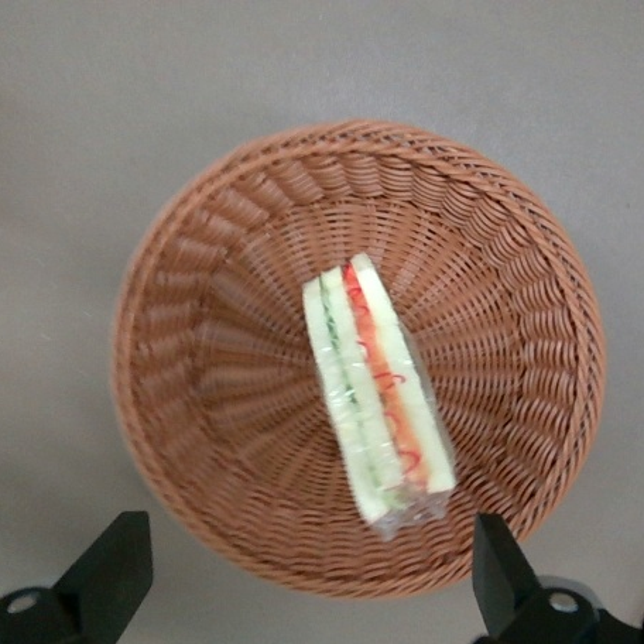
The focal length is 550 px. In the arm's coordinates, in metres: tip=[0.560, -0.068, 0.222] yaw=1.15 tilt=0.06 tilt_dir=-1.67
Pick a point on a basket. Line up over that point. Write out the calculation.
Basket: pixel (226, 424)
Going straight down, the gripper lands at: (346, 402)
Offset right in the image ≈ -0.090 m
Offset up in the image ≈ -0.041 m
Image right, in the arm's axes = (cos(yaw), sin(yaw)) = (cos(1.15), sin(1.15)) = (0.408, 0.913)
Image up, in the arm's axes = (-sin(yaw), cos(yaw)) = (-0.913, 0.408)
Move = offset right * image right + offset up * image up = -0.090 * (0.408, 0.913) + (-0.041) * (-0.913, 0.408) = (0.001, -0.099) m
Target = tip + move = (0.560, -0.068) + (0.001, -0.099) = (0.561, -0.167) m
Distance to move = sqrt(0.001^2 + (-0.099)^2) = 0.099 m
Lined up already (within 0.02 m)? 0.099 >= 0.02, so no
